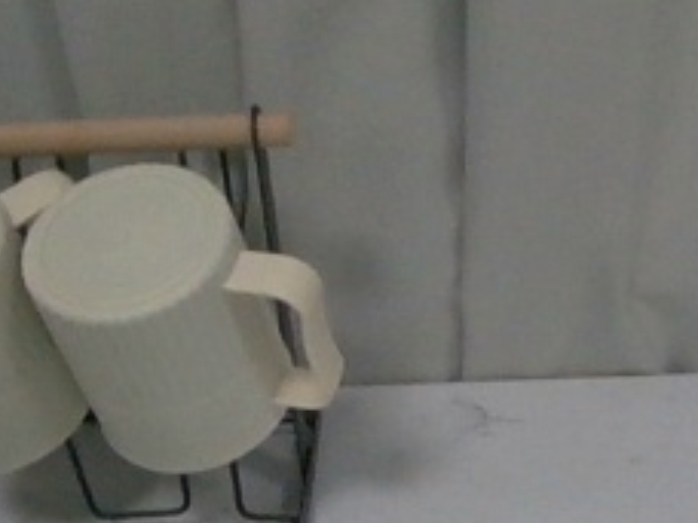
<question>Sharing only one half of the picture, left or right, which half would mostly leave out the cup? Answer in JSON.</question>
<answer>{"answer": "right"}</answer>
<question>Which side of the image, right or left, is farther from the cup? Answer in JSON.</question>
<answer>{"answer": "right"}</answer>
